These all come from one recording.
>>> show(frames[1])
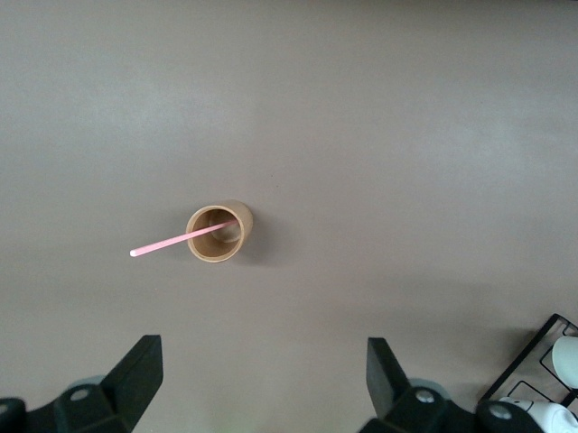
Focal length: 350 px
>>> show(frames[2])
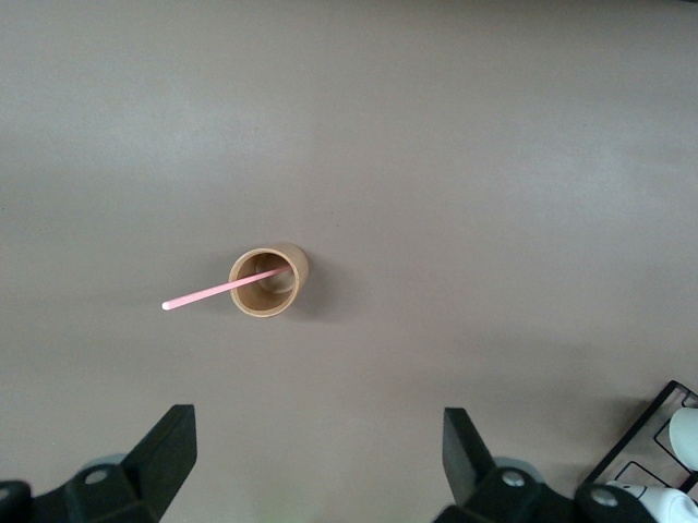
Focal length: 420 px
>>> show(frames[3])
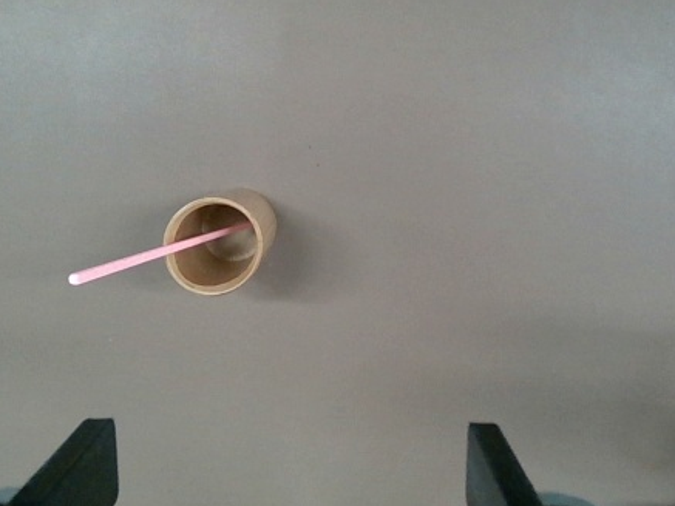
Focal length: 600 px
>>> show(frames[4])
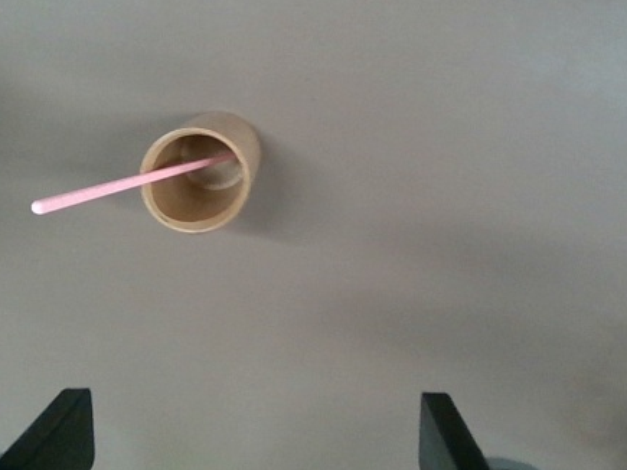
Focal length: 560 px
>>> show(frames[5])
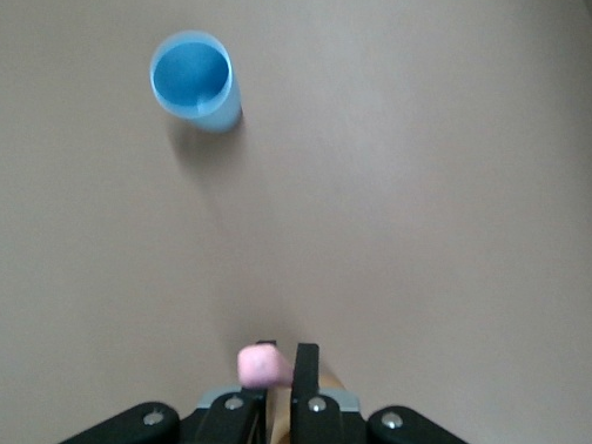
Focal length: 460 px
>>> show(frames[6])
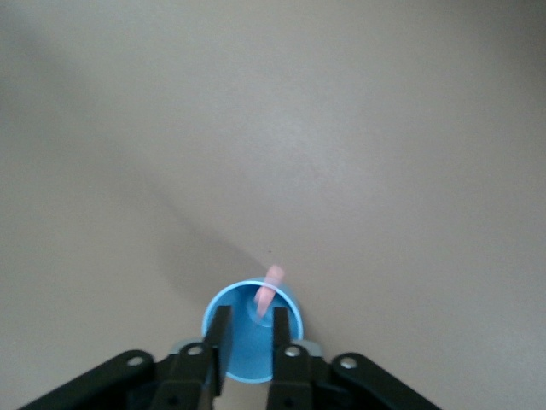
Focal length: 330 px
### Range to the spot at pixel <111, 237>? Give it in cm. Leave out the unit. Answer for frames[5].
53.6

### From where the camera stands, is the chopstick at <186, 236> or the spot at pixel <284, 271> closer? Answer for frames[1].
chopstick at <186, 236>

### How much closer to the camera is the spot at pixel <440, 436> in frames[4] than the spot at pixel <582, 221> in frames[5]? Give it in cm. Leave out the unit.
36.0

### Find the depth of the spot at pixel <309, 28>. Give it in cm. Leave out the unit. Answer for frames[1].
56.8

